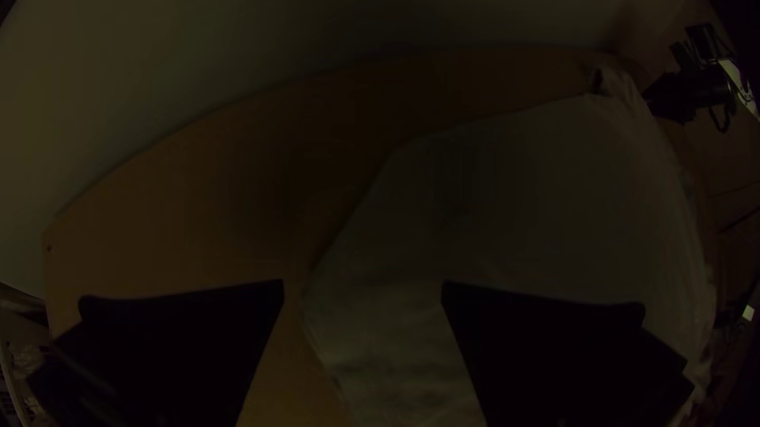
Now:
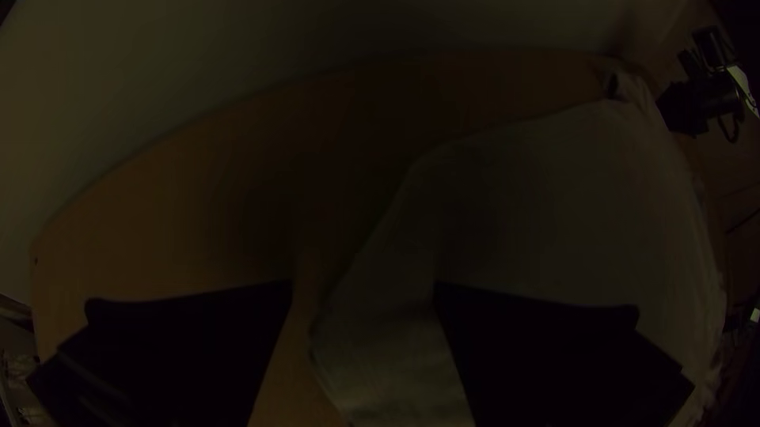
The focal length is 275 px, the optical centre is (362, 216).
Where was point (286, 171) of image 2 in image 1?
[283, 161]
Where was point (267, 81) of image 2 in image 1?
[266, 81]
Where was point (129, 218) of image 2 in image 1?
[143, 204]
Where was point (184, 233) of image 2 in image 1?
[194, 216]
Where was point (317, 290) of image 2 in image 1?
[308, 261]
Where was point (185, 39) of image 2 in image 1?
[193, 46]
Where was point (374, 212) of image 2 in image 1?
[357, 195]
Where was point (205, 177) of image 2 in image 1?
[212, 167]
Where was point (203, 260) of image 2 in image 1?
[211, 238]
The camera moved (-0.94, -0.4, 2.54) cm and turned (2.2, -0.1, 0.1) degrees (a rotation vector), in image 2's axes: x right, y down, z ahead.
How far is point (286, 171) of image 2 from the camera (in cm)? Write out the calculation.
In image 1: (283, 161)
Lens distortion: small
Without the rotation = (283, 161) rotated by (-2.2, 0.1, -0.1) degrees = (284, 172)
Shift in x = 284 - 286 = -2 px, too small to triangulate
Estimated depth ≈ 15.7 cm
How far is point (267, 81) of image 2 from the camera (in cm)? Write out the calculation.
In image 1: (266, 81)
Lens distortion: too large to triangulate
Estimated depth ≈ 18.0 cm
